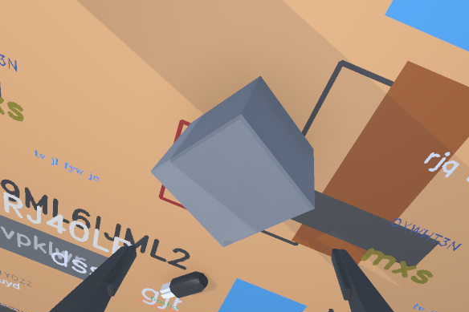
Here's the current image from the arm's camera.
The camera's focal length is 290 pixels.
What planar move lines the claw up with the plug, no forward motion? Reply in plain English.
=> Lining the jaws up with the plug requires a translation of 2.2 inches to the left and 5.1 inches down.
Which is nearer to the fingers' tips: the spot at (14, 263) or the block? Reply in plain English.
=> Between the spot at (14, 263) and the block, my fingertips are closest to the block.
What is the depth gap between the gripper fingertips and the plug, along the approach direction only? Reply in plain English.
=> In the gripper's forward direction, the gap from the tips to the plug measures 4.3 inches.
